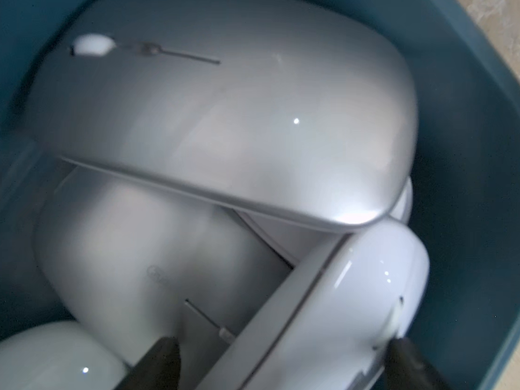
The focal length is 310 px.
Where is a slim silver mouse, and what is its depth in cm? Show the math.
Pixel: (227, 94)
Edges: (59, 45), (414, 146)
Apparent size = √((414 − 59)² + (146 − 45)²) = 369 px
Physical size ≈ 9.3 cm
Distance from the camera = focal length × physical size / apparent size = 310 × 9.3 / 369 = 7.8 cm
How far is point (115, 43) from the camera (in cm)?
7.5
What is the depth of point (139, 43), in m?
0.074
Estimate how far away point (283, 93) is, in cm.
7.3
